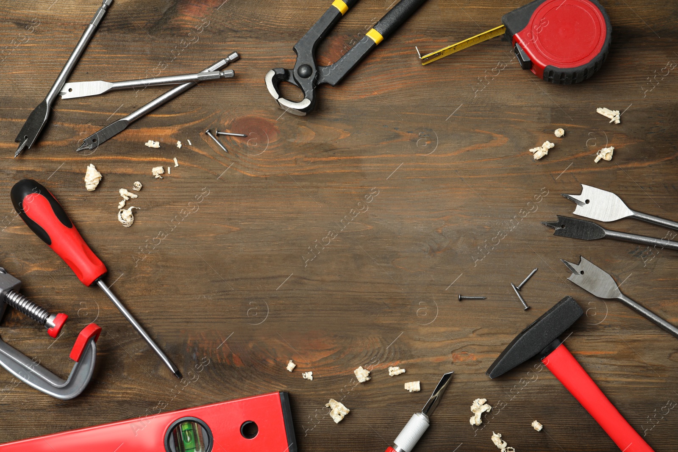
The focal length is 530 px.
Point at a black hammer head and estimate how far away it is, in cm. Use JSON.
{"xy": [537, 336], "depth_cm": 40.4}
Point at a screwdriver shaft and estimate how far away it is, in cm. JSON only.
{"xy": [138, 327], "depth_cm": 43.2}
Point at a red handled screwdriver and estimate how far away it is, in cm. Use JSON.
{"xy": [69, 245], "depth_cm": 42.5}
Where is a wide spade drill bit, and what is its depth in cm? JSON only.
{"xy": [151, 106], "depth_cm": 45.1}
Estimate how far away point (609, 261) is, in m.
0.429
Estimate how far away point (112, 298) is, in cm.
43.2
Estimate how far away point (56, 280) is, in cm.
44.6
